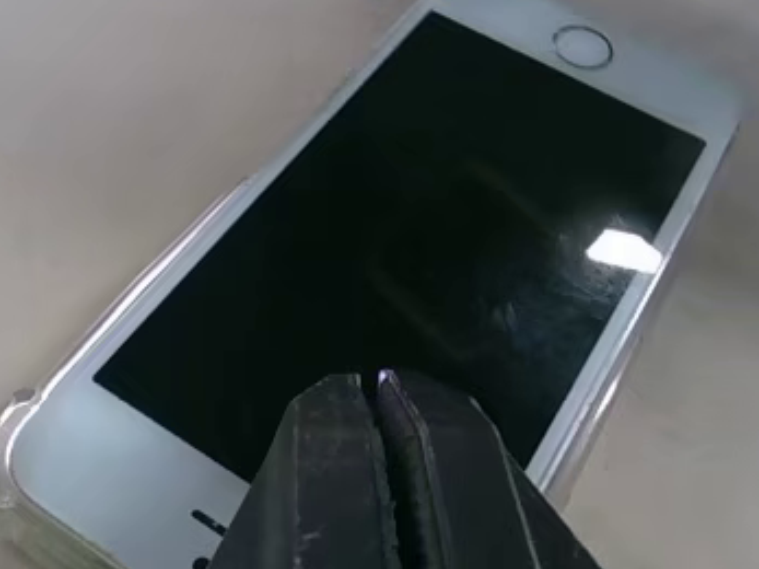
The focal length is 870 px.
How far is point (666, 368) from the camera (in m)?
0.12
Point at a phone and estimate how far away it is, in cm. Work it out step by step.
Position in the image: (504, 261)
Opposite edges: (252, 178), (559, 487)
Span in pixels = √((559 - 252)² + (487 - 178)²) = 436 px
Physical span ≈ 5.9 cm
Distance = focal length · physical span / span in pixels = 870 · 5.9 / 436 = 11.8 cm
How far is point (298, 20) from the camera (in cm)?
15.0
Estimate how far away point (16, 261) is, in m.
0.12
